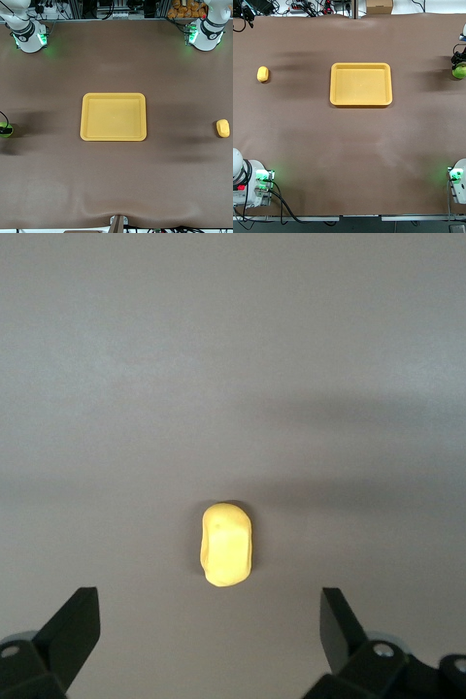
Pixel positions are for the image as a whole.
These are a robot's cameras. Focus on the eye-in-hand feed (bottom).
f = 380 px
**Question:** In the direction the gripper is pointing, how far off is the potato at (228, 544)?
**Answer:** 216 millimetres.

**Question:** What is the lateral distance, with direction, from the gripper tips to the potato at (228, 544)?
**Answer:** Right 5 millimetres.

